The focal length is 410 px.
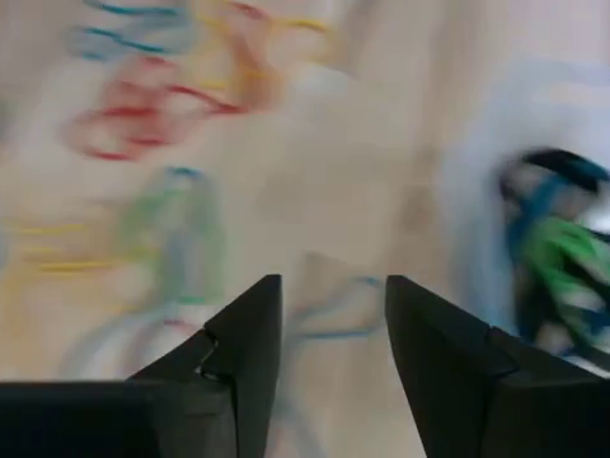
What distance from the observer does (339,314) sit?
233 millimetres

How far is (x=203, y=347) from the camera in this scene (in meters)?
0.065

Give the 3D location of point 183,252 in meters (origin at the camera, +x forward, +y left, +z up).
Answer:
(0.228, 0.067, -0.013)

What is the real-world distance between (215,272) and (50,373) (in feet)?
0.302

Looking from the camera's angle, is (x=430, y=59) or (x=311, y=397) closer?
(x=311, y=397)

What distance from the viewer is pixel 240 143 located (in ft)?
0.834

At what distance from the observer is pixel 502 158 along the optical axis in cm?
28.6

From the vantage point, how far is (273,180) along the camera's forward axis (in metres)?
0.251

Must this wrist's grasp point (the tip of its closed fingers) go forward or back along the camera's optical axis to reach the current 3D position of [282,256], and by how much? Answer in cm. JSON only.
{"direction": "forward", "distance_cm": 12.8}

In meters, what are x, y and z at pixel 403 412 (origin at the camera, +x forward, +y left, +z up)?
(0.223, -0.053, -0.099)

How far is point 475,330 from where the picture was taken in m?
0.076

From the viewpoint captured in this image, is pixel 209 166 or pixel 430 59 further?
pixel 430 59

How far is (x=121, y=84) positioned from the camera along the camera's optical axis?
0.251 meters

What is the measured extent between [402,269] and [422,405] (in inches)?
6.57

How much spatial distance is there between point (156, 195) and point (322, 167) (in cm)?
10.0

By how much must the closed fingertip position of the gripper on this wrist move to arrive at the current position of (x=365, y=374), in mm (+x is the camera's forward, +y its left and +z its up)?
(117, -23, -61)

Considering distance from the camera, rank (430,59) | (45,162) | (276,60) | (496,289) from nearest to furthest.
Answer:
(45,162), (496,289), (276,60), (430,59)

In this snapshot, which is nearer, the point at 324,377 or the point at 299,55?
the point at 324,377

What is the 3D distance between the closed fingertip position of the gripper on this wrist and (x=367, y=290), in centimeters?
13.5

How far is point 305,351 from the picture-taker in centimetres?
22.4

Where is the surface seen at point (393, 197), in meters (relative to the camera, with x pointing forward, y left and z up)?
(0.262, -0.056, 0.020)

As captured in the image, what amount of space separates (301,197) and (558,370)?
19.6 cm

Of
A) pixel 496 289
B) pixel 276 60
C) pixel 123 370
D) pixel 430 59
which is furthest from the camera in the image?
pixel 430 59

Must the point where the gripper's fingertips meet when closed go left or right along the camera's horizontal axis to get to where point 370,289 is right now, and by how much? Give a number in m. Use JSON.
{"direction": "right", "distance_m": 0.028}

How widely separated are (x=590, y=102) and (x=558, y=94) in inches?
1.08

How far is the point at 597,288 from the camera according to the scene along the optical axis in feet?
0.746

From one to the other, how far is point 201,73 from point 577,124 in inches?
10.87
